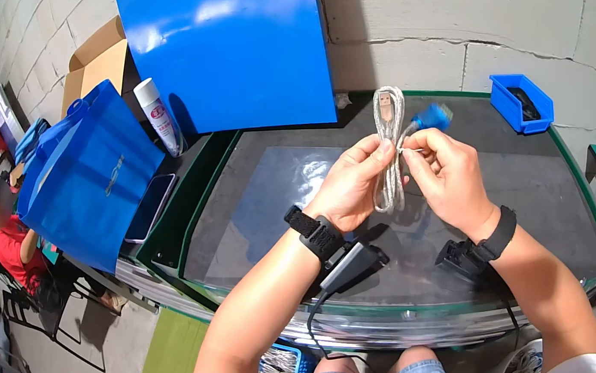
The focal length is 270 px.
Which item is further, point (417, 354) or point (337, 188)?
point (417, 354)

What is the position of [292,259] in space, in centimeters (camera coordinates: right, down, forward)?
(-0.7, 7.5, 26.6)

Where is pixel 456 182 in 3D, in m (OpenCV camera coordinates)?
(0.146, -0.003, 0.214)

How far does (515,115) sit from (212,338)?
0.616m

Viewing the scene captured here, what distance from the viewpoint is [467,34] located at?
15.65 inches

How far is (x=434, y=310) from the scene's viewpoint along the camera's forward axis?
0.256 metres

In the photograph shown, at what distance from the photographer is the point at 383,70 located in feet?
1.725

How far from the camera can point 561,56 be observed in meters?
0.317

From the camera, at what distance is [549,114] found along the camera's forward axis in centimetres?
33.4

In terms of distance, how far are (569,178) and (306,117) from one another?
1.710ft

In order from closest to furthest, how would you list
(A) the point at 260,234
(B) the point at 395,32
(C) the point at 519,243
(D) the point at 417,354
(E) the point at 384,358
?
(C) the point at 519,243 < (A) the point at 260,234 < (B) the point at 395,32 < (D) the point at 417,354 < (E) the point at 384,358

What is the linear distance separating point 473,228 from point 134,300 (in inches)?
74.16

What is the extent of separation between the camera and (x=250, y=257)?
1.223ft

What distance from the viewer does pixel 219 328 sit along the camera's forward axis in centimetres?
26.0

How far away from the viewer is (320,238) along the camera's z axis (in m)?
0.262

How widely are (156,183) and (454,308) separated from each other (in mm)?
619

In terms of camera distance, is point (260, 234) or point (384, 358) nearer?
point (260, 234)

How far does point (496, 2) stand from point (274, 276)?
2.043 feet

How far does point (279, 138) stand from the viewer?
21.36 inches

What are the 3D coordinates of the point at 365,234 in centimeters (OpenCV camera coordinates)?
(9.0, 6.6, 34.4)

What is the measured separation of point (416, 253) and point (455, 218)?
0.094m

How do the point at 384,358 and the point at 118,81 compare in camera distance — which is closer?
the point at 118,81

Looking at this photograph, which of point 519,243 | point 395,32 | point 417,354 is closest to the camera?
point 519,243
